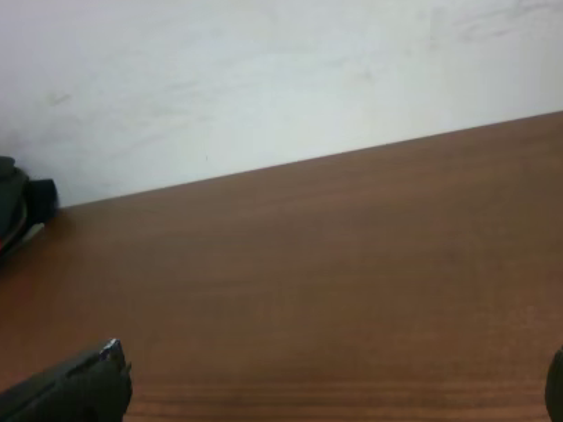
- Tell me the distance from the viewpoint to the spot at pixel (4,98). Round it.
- 73 cm, roughly.
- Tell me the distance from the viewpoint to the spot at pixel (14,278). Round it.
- 63 cm, roughly.
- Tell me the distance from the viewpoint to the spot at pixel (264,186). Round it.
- 62 cm, roughly.
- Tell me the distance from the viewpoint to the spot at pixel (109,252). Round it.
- 61 cm, roughly.
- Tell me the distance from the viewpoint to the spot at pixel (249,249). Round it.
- 50 cm, roughly.
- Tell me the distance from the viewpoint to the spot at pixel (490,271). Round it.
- 34 cm, roughly.
